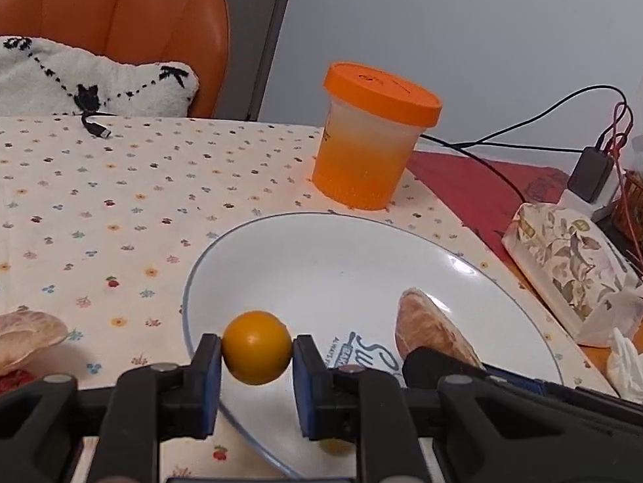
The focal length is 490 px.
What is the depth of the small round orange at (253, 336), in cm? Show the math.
Actual span ≈ 2.3 cm
Edges: (244, 312), (270, 382)
Apparent span = √((270 - 244)² + (382 - 312)²) = 75 px
Distance from the camera = focal length × actual span / apparent span = 490 × 2.3 / 75 = 15.0 cm
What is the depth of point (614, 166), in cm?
52.3
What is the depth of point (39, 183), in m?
0.33
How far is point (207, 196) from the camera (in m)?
0.37
